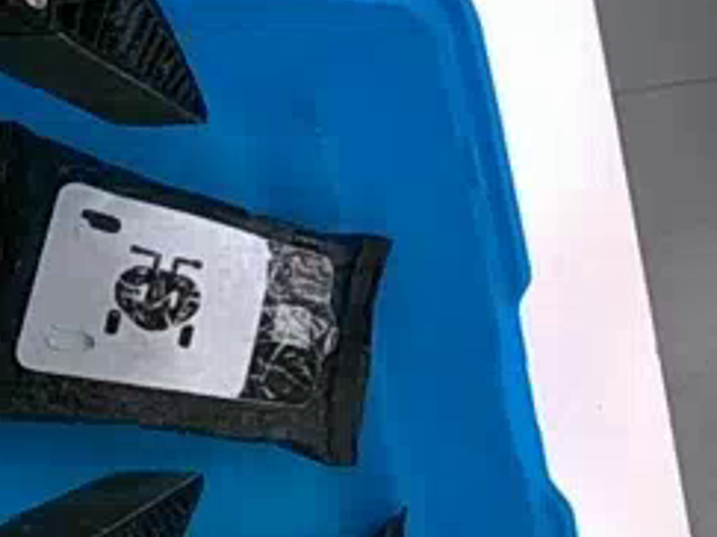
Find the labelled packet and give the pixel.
(149, 302)
